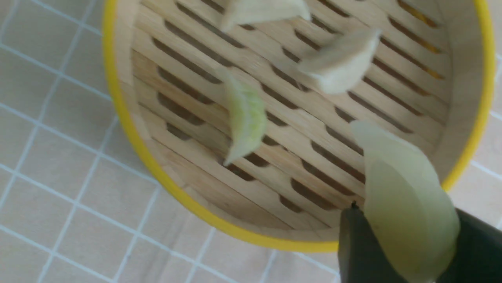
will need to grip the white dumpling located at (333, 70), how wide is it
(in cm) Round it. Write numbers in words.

Three centimetres.

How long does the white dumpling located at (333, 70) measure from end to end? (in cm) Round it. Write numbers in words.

Five centimetres.

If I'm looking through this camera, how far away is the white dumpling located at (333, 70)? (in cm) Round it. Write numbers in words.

Twenty-one centimetres.

